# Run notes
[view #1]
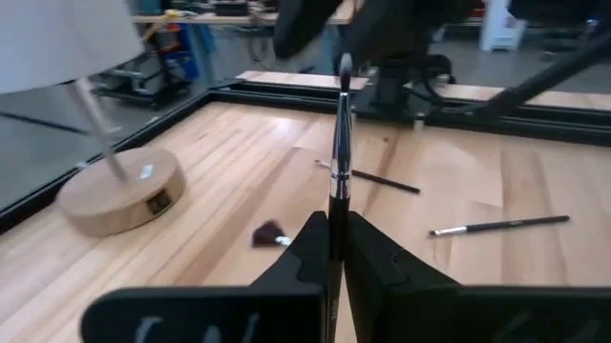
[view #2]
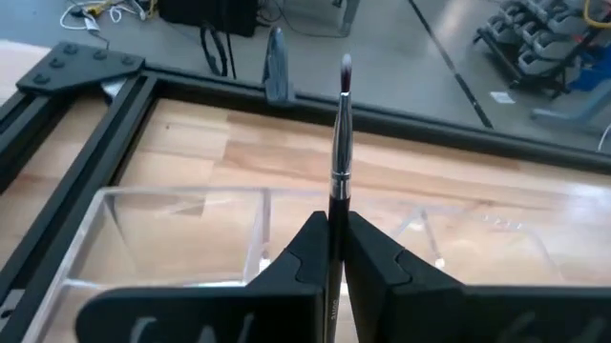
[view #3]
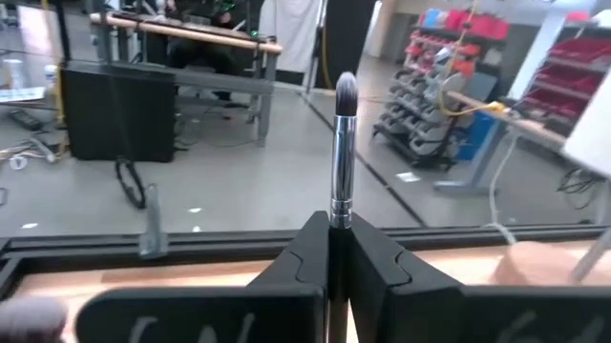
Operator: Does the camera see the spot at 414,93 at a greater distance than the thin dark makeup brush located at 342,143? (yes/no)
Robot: Yes
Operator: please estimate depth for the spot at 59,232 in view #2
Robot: 15.4 cm
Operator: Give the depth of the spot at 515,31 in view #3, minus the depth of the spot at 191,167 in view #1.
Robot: 222.4 cm
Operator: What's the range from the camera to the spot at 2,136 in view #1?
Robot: 263.8 cm
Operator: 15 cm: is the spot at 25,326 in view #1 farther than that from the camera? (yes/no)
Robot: Yes
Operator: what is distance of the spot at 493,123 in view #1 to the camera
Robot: 44.5 cm
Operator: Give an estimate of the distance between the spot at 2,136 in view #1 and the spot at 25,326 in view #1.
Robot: 340.1 cm
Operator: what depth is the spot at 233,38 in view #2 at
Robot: 206.8 cm
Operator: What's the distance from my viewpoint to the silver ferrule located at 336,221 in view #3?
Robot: 9.3 cm
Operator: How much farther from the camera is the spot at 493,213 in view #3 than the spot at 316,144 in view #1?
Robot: 205.6 cm
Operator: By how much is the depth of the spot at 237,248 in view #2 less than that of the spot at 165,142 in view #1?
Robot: 32.7 cm
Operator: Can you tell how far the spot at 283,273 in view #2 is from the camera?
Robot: 6.4 cm
